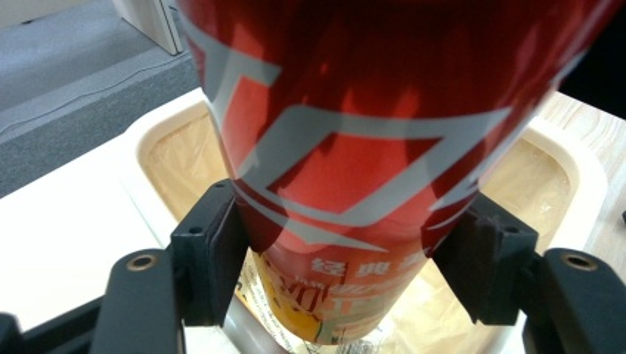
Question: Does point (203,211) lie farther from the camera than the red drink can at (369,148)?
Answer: yes

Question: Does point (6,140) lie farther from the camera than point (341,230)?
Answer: yes

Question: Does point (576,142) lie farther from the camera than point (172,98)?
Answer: no

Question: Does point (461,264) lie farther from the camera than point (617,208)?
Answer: no

